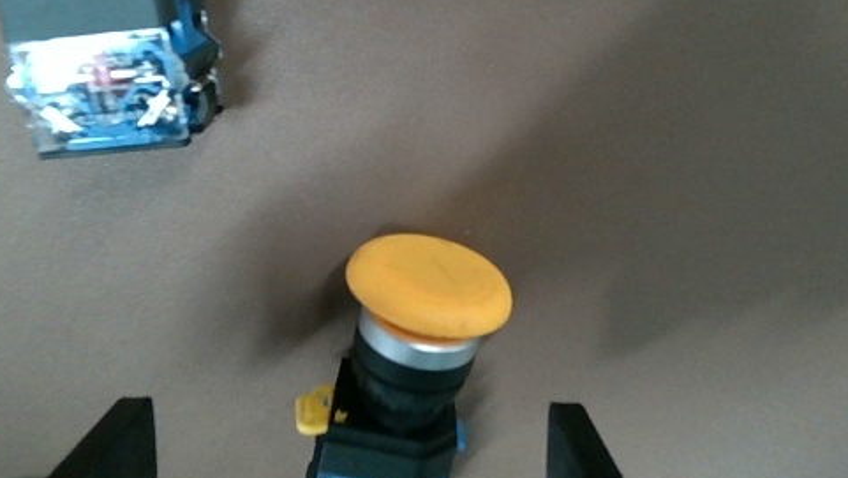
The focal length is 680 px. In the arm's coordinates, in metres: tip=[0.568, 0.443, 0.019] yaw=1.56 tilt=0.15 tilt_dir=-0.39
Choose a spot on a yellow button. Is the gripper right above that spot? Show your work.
Yellow button: at (395, 404)
Spot straight below the gripper: (358, 416)
Gap right in the picture ≈ 0.009 m
Gap up in the picture ≈ 0.007 m
Picture right, in the arm's axes = (cos(yaw), sin(yaw)) = (cos(1.56), sin(1.56)) = (0.011, 1.000)
Picture up, in the arm's axes = (-sin(yaw), cos(yaw)) = (-1.000, 0.011)
Move = gap right × picture right + gap up × picture up = 0.009 × (0.011, 1.000) + 0.007 × (-1.000, 0.011) = (-0.007, 0.009) m
New position = tip + move = (0.568, 0.443) + (-0.007, 0.009) = (0.561, 0.452) m
Distance to move = √((-0.007)² + 0.009²) = 0.011 m
Lined up (within 0.02 m)? 0.011 < 0.02, so yes
